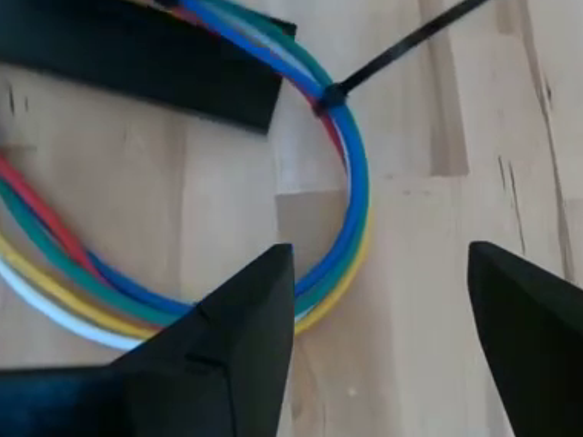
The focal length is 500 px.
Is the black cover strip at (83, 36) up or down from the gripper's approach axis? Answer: up
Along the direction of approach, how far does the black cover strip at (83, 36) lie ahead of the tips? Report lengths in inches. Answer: 4.6
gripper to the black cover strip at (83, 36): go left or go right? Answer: left
